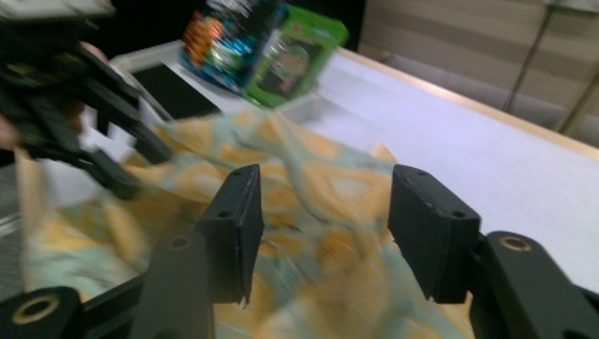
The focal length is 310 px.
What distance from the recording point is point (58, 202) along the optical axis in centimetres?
32.7

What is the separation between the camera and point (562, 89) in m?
1.199

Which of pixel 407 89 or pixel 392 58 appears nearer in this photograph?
pixel 407 89

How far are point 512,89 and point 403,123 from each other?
1233 mm

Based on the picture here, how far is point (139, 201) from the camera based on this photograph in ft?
0.671

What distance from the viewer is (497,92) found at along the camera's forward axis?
4.450ft

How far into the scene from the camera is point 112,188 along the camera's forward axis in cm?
20.2

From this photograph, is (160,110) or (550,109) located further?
(550,109)

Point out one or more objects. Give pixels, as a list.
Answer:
- blurred cloth bag (311, 191)

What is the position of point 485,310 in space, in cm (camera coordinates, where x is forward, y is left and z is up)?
(6.7, -4.1, -3.1)

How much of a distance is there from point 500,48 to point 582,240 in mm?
1304

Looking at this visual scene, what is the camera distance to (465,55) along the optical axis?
4.568ft

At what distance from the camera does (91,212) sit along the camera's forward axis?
0.204m

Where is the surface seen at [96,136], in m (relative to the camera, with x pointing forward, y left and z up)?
(0.413, 0.274, 0.044)

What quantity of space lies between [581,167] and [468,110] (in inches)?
5.63

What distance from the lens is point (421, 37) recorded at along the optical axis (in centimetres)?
150.2

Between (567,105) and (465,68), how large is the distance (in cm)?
41.7

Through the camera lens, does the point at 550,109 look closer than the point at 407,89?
No
